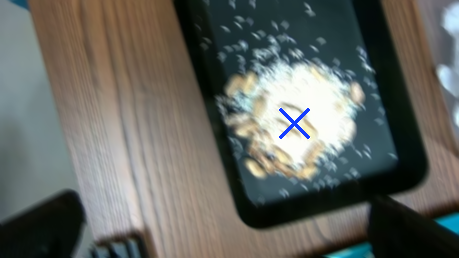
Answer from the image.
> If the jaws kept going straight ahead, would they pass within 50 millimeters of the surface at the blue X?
No.
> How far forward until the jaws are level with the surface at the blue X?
197 millimeters.
